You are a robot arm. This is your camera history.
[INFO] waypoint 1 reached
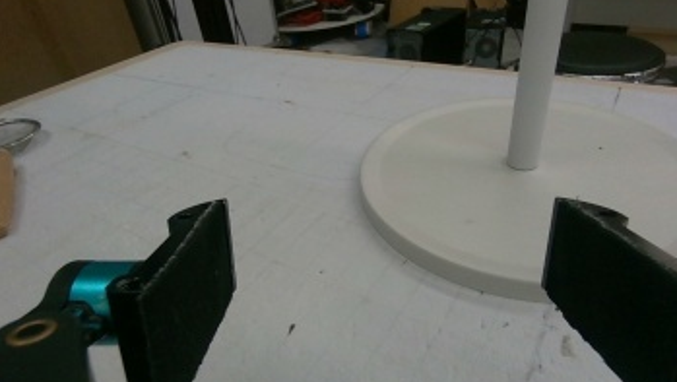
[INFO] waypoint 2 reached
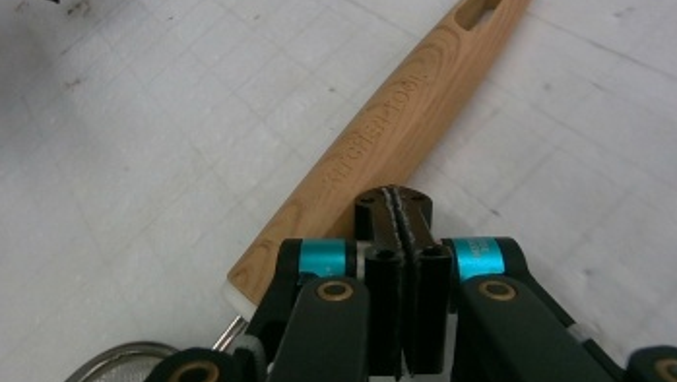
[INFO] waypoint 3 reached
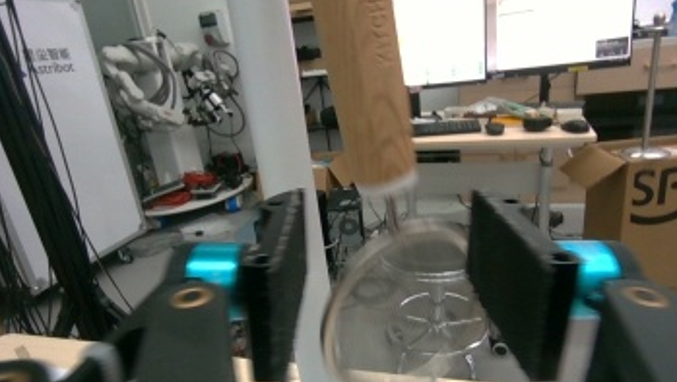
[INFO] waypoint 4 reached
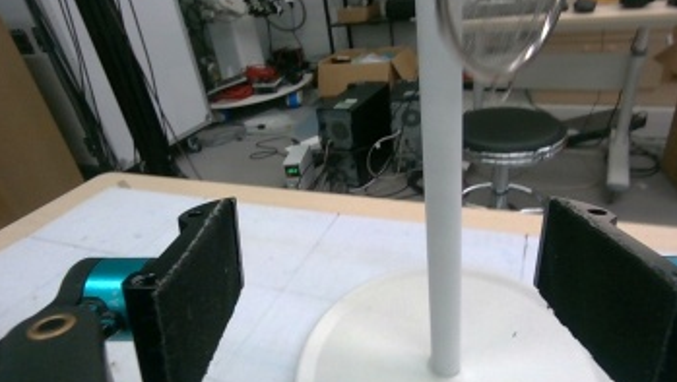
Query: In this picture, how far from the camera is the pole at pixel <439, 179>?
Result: 8.0 inches.
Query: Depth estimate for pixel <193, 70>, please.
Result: 93.4 inches.
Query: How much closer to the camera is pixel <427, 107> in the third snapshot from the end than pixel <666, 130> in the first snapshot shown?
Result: 7.6 inches.
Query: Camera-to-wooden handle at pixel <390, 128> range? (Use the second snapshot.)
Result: 3.9 inches.
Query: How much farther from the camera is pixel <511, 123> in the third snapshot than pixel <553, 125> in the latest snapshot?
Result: 16.6 inches.
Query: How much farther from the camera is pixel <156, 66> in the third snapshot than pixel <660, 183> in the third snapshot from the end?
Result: 98.2 inches.
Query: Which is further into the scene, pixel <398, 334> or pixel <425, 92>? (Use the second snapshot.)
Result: Pixel <425, 92>.
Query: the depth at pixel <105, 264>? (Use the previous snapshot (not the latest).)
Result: 87.3 inches.
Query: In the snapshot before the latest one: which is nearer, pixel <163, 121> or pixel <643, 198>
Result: Pixel <643, 198>.
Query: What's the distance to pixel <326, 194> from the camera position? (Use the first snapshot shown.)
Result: 11.1 inches.
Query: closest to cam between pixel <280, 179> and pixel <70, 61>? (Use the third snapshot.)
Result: Pixel <280, 179>.
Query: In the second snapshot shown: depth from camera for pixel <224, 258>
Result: 5.0 inches.
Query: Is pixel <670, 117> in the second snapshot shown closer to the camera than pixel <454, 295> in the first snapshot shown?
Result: Yep.
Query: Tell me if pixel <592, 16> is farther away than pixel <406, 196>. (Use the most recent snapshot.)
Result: Nope.
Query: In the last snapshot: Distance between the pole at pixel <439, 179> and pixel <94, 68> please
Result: 64.0 inches.
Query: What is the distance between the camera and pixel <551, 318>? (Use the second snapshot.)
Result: 2.3 inches.
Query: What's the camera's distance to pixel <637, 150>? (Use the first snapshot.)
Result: 10.5 inches.
